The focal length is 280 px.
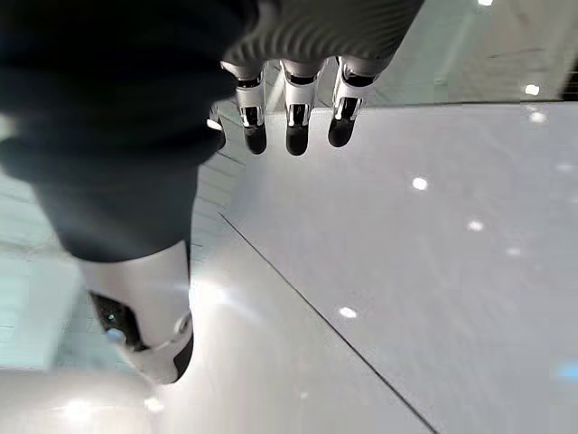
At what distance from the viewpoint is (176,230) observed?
0.207 feet

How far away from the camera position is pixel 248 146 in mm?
221

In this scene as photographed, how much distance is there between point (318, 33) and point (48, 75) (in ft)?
0.200

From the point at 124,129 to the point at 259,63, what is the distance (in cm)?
10.6

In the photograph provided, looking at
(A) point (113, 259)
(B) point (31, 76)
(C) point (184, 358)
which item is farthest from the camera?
(C) point (184, 358)

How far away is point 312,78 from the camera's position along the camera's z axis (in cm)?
14.3

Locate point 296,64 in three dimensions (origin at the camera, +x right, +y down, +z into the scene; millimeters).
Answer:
(9, -71, 123)

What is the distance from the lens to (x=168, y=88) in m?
0.045

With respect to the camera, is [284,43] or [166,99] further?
[284,43]

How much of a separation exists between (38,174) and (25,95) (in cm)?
1.2

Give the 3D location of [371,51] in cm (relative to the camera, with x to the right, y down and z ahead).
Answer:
(2.8, -5.2, 8.4)

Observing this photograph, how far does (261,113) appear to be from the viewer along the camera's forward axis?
174 millimetres

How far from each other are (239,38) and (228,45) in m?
0.016

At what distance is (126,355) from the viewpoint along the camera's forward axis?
0.257 feet

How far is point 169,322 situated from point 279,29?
7.8 cm

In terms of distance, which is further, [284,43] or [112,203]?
[284,43]

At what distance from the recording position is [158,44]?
0.136 feet

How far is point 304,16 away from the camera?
0.069 metres

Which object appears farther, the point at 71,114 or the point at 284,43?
the point at 284,43

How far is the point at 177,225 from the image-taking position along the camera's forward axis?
62 mm

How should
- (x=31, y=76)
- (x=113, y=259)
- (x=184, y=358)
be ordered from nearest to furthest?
(x=31, y=76) < (x=113, y=259) < (x=184, y=358)

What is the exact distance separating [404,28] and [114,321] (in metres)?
0.107

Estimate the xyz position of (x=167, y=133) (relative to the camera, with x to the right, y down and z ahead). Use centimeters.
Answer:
(-1.8, -1.6, 4.8)
